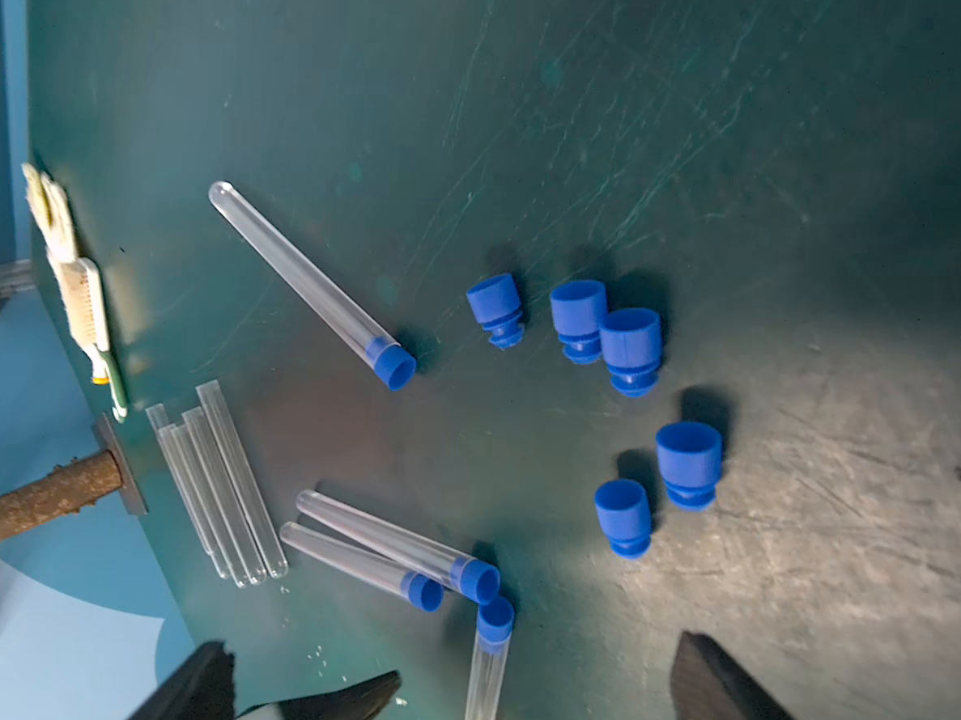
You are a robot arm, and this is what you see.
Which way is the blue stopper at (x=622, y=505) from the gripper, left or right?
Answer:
Right
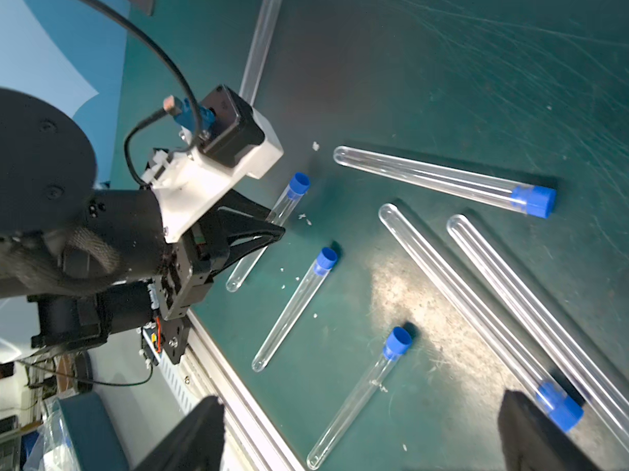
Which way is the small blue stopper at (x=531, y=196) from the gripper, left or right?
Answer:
Right
